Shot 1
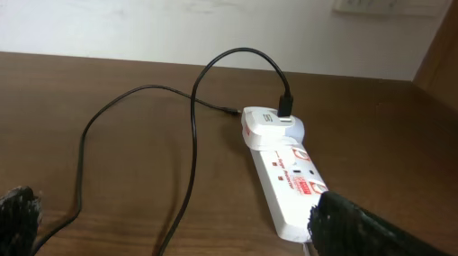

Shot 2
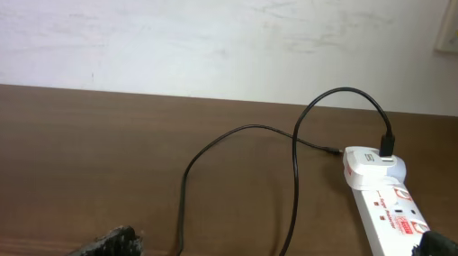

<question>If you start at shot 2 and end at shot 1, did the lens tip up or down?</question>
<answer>down</answer>
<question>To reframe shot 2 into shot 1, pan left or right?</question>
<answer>right</answer>
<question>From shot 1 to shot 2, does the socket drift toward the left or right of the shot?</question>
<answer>right</answer>
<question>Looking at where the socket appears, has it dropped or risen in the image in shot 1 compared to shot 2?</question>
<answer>risen</answer>
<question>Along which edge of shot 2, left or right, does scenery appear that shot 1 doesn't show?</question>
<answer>left</answer>
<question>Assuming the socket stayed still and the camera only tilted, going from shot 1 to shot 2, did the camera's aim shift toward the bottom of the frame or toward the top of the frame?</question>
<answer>toward the top of the frame</answer>
